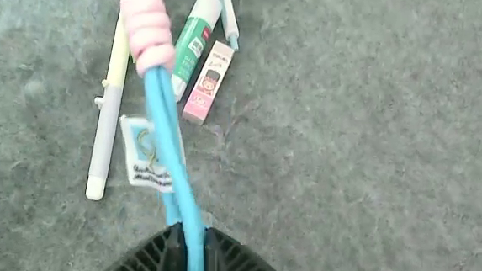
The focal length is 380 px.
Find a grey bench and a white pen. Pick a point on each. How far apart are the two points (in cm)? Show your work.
Grey bench: pixel (364, 145), depth ~ 29.8 cm
White pen: pixel (107, 102), depth ~ 26.4 cm
Difference across the image ~ 19.4 cm
Depth difference = 29.8 - 26.4 = 3.4 cm
Distance = sqrt(difference across the image**2 + depth difference**2) = sqrt(19.4**2 + 3.4**2) = 19.7 cm
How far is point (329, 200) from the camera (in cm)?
28.6
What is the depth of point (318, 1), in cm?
31.1
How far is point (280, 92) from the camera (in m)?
0.29
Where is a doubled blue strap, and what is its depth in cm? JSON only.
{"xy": [164, 127], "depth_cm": 13.4}
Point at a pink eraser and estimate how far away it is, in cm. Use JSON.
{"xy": [208, 81], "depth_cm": 27.1}
